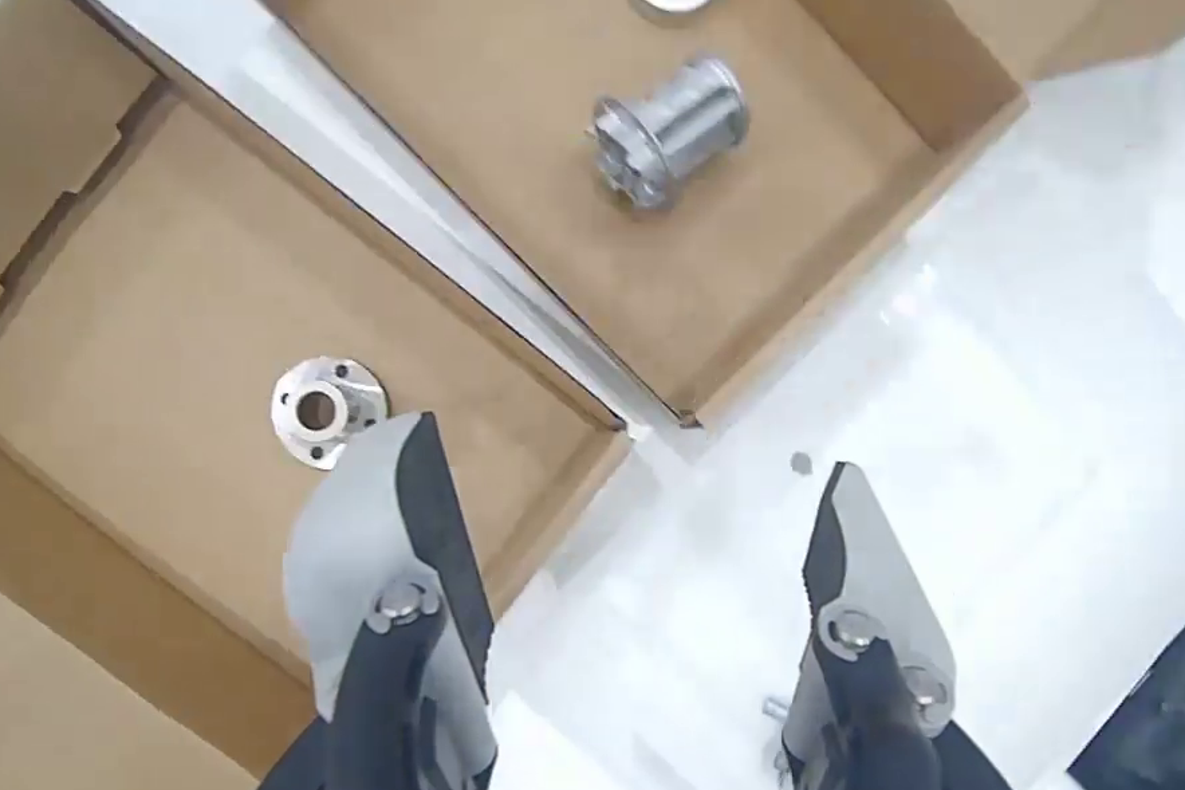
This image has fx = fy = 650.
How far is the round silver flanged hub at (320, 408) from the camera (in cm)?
32.5
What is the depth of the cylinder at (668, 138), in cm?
28.8
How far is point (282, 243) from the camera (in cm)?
31.3
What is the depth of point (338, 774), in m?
0.074
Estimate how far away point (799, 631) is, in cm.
34.6
